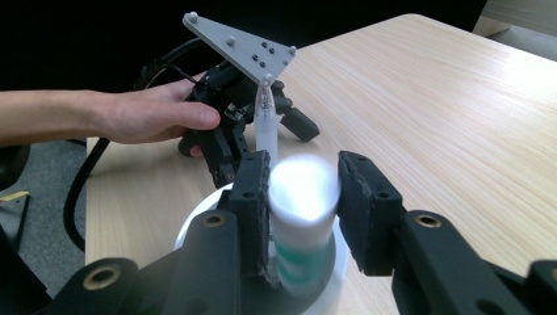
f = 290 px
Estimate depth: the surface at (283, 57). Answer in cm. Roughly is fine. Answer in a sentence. The surface at (283, 57) is at a depth of 23 cm.
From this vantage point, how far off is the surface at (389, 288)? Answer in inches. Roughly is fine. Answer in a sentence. The estimated depth of the surface at (389, 288) from the camera is 8 in.
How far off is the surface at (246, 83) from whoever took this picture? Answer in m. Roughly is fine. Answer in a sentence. The surface at (246, 83) sits 0.23 m from the camera.
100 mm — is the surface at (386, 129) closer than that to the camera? Nope
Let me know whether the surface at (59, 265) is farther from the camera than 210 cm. Nope
